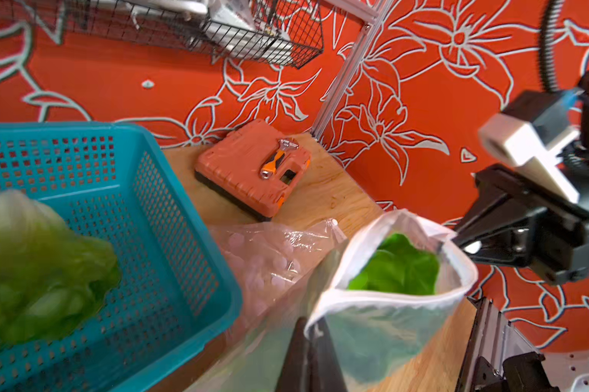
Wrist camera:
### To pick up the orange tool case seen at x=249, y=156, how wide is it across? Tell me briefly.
Around 19.2 centimetres across.

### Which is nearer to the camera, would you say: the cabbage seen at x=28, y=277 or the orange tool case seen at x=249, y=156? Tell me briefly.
That would be the cabbage.

